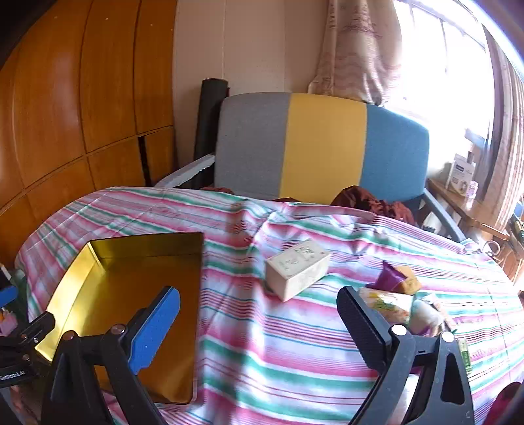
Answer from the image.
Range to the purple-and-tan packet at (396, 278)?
The depth at the purple-and-tan packet at (396, 278) is 267 mm.
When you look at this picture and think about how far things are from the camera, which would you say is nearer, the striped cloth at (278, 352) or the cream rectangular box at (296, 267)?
Of the striped cloth at (278, 352) and the cream rectangular box at (296, 267), the lower depth value goes to the striped cloth.
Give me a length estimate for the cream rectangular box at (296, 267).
The longest visible dimension of the cream rectangular box at (296, 267) is 107 mm.
